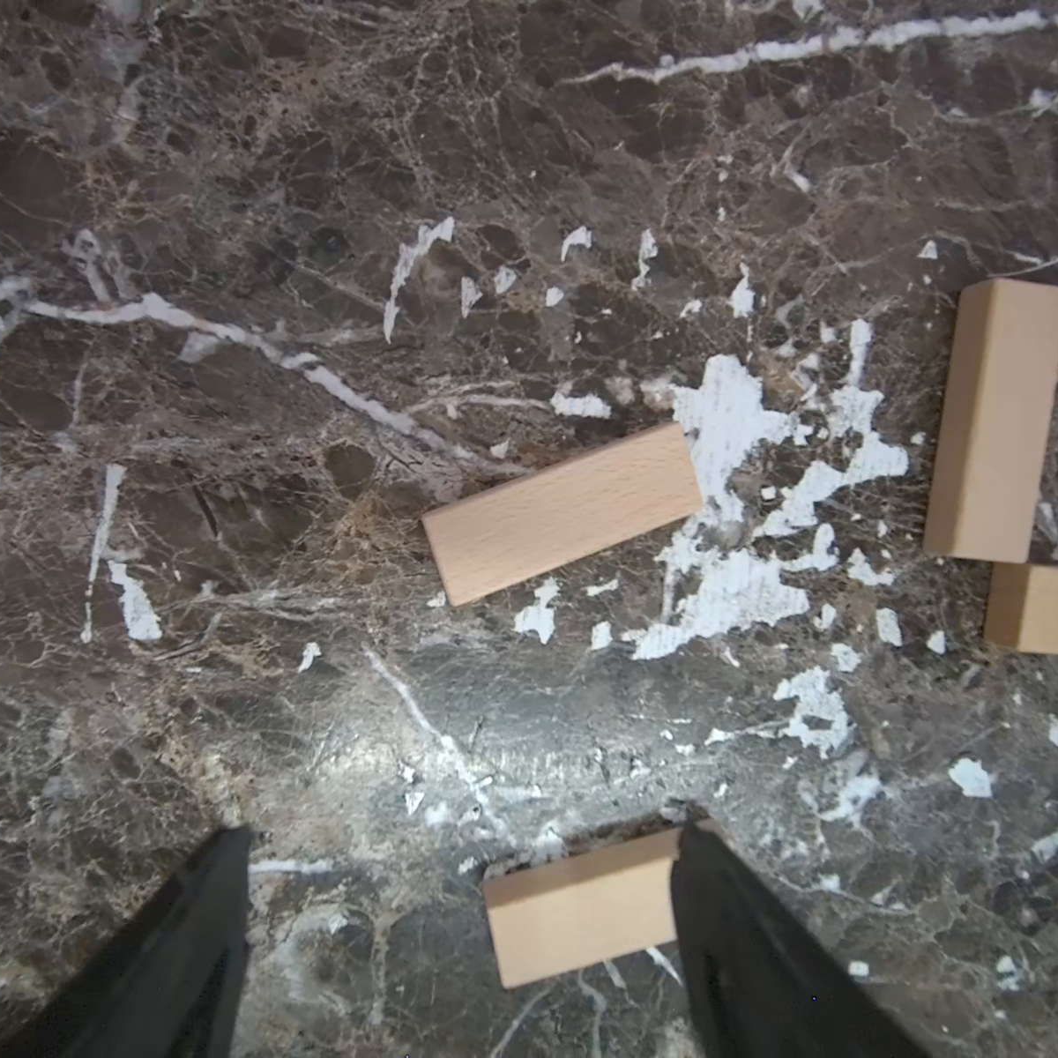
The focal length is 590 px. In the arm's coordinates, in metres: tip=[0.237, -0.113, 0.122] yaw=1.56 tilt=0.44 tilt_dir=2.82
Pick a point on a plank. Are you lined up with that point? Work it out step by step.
Plank: pixel (1054, 607)
Going straight down, the gripper lands at: (417, 666)
Error right in the picture ≈ 0.228 m
Error up in the picture ≈ 0.017 m
Picture right, in the arm's axes = (cos(yaw), sin(yaw)) = (cos(1.56), sin(1.56)) = (0.011, 1.000)
Picture up, in the arm's axes = (-sin(yaw), cos(yaw)) = (-1.000, 0.011)
Move = error right × picture right + error up × picture up = 0.228 × (0.011, 1.000) + 0.017 × (-1.000, 0.011) = (-0.014, 0.228) m
New position = tip + move = (0.237, -0.113) + (-0.014, 0.228) = (0.223, 0.115) m
Length of the move = √((-0.014)² + 0.228²) = 0.228 m
Lined up (within 0.02 m)? 0.228 ≥ 0.02, so no
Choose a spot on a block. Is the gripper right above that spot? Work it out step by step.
Block: pixel (537, 523)
Going straight down, the gripper lands at: (417, 666)
Error right in the picture ≈ 0.037 m
Error up in the picture ≈ 0.047 m
Picture right, in the arm's axes = (cos(yaw), sin(yaw)) = (cos(1.56), sin(1.56)) = (0.011, 1.000)
Picture up, in the arm's axes = (-sin(yaw), cos(yaw)) = (-1.000, 0.011)
Move = error right × picture right + error up × picture up = 0.037 × (0.011, 1.000) + 0.047 × (-1.000, 0.011) = (-0.047, 0.038) m
New position = tip + move = (0.237, -0.113) + (-0.047, 0.038) = (0.190, -0.075) m
Length of the move = √((-0.047)² + 0.038²) = 0.060 m
Lined up (within 0.02 m)? 0.060 ≥ 0.02, so no
